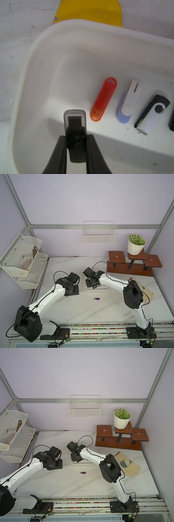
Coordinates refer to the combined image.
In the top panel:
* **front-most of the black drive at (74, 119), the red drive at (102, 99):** The black drive
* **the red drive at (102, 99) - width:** 18mm
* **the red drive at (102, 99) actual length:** 66mm
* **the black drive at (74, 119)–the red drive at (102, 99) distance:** 70mm
